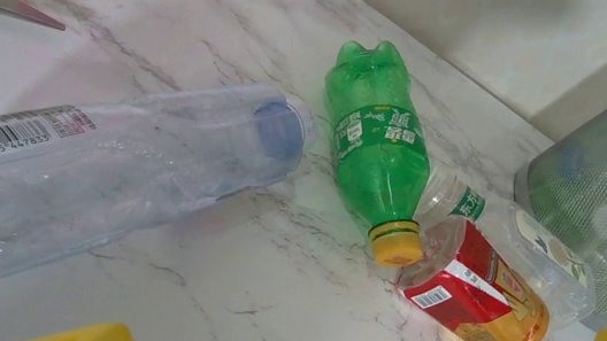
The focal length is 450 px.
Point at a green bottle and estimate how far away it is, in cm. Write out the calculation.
Location: (379, 155)
Endpoints: (335, 159), (424, 147)
Size in the image = √((424 − 335)² + (159 − 147)²) = 90 px
Actual size ≈ 5.7 cm
Distance from the camera = focal length × actual size ÷ size in the image = 450 × 5.7 ÷ 90 = 28.5 cm
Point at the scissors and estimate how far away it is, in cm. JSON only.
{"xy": [20, 12], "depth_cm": 21.4}
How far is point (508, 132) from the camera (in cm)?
55.9
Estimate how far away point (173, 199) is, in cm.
18.7
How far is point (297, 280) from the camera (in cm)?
25.3
